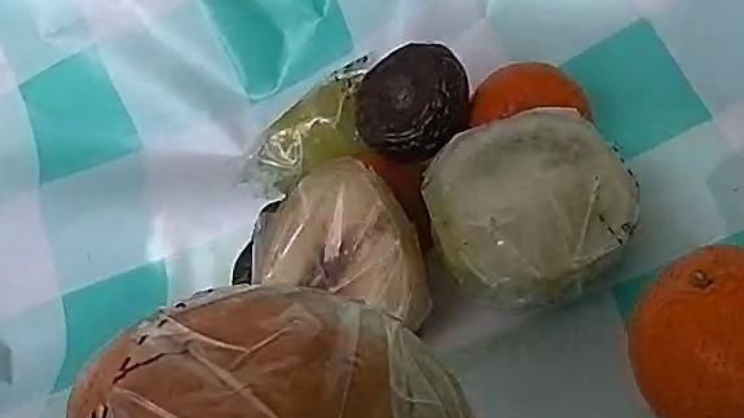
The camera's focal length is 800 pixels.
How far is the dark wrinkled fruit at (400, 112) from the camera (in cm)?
25.4
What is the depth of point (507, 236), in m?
0.20
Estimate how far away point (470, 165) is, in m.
0.22
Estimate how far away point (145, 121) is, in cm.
36.2
